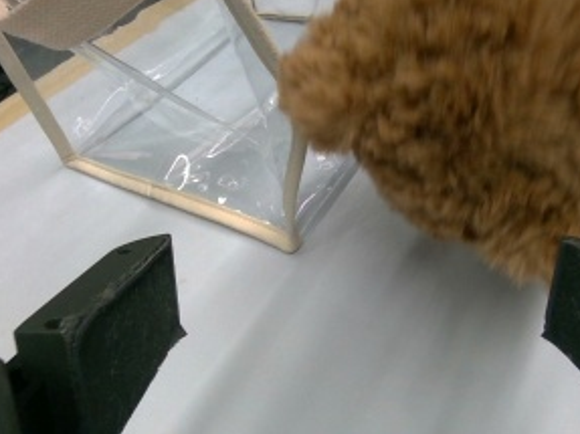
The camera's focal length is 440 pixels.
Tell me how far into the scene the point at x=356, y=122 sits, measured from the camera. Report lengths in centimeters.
roughly 16.1 cm
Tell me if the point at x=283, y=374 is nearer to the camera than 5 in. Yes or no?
no
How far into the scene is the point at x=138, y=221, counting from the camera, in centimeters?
roughly 29.3 cm
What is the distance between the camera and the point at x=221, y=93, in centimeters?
roughly 37.2 cm
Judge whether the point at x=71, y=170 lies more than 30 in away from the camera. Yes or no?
no
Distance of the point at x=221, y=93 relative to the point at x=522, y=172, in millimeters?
roughly 280 mm
